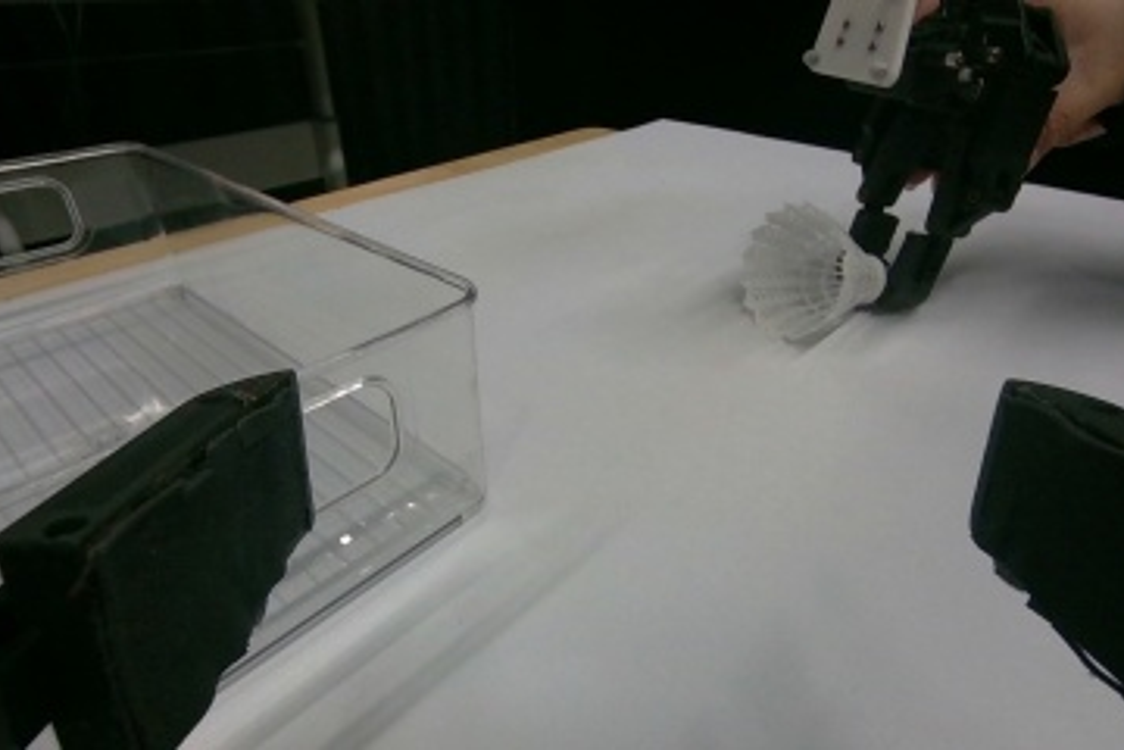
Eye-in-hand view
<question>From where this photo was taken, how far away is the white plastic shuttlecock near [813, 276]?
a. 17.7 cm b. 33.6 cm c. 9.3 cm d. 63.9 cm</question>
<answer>b.</answer>
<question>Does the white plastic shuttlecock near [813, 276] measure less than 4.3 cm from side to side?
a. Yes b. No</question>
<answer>b.</answer>
